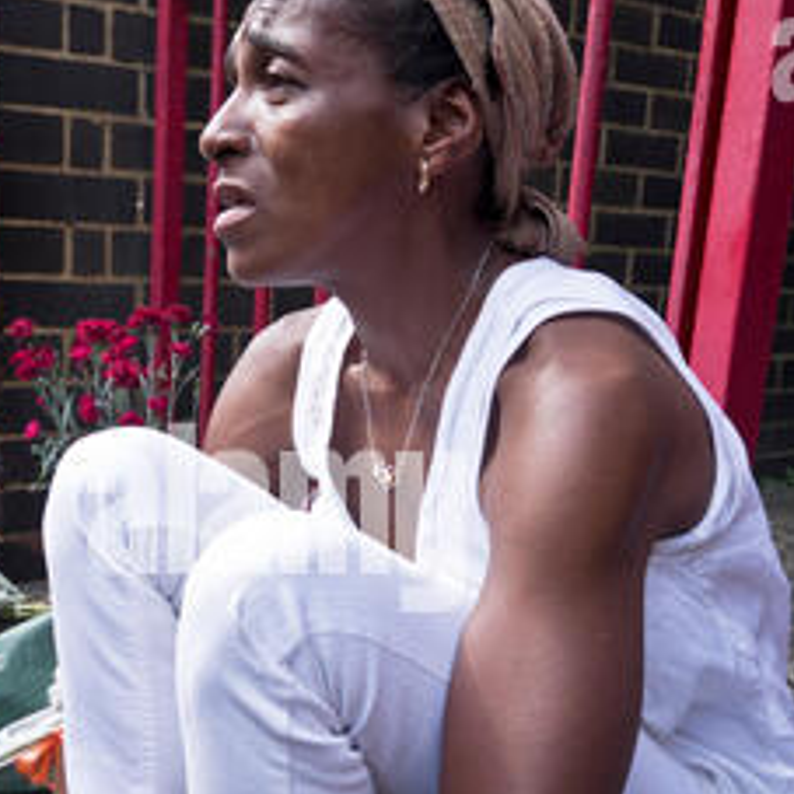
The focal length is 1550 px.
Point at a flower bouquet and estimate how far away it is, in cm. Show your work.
Pixel: (106, 376)
Edge pixels: (36, 400), (201, 341)
Apparent size = √((201 - 36)² + (400 - 341)²) = 175 px
Real size ≈ 22.3 cm
Distance from the camera = focal length × real size / apparent size = 1550 × 22.3 / 175 = 197.5 cm
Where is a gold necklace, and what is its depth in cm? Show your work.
Pixel: (417, 410)
Edge pixels: (372, 477), (491, 243)
Apparent size = √((491 - 372)² + (477 - 243)²) = 263 px
Real size ≈ 20.9 cm
Distance from the camera = focal length × real size / apparent size = 1550 × 20.9 / 263 = 123.2 cm
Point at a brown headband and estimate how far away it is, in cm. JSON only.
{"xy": [512, 57], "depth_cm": 108.3}
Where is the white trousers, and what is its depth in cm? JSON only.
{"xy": [306, 732], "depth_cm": 93.9}
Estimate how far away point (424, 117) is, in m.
1.091
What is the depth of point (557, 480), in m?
0.908
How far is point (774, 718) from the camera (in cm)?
112.2
